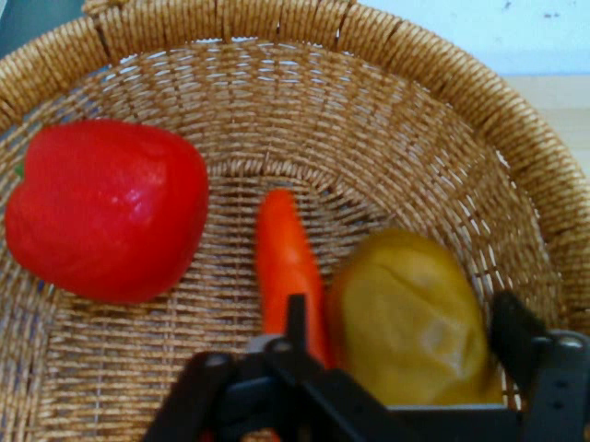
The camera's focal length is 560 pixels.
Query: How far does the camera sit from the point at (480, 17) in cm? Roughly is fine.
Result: Around 32 centimetres.
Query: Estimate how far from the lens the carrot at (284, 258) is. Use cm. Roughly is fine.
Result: The camera is 24 centimetres from the carrot at (284, 258).
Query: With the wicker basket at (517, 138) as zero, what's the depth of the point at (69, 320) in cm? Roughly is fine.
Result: by 5 centimetres
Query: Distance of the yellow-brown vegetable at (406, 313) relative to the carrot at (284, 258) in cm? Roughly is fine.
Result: Best guess: 7 centimetres.
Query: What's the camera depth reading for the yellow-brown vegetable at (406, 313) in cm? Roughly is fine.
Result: 18 centimetres.
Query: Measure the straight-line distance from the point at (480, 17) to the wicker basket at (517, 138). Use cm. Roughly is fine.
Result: Looks like 14 centimetres.
